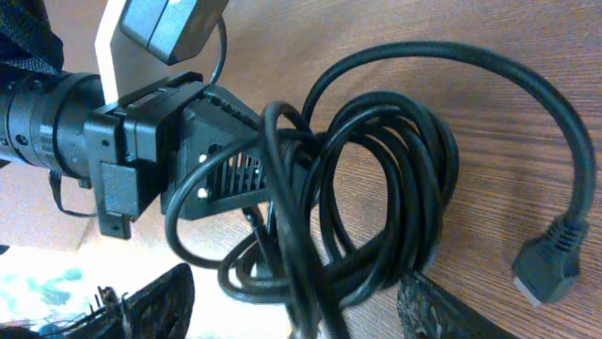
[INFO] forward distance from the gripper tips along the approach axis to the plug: 4 centimeters.
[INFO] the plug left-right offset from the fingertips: Right 12 centimeters.
